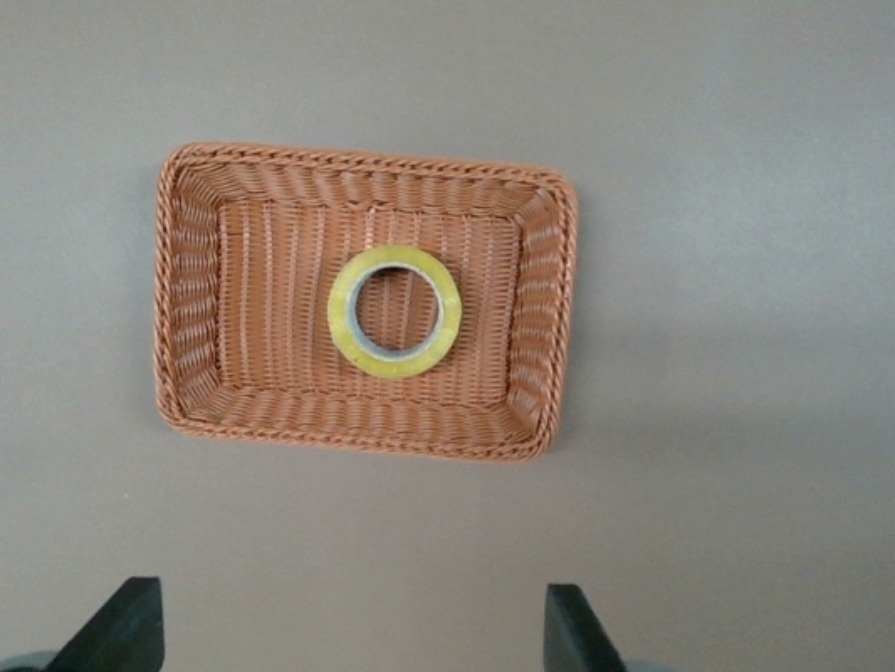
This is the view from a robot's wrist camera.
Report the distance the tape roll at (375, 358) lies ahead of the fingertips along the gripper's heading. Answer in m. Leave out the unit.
0.401
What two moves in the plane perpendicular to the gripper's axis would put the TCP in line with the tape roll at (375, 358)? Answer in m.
left by 0.009 and up by 0.040
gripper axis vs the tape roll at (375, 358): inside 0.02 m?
Nope.
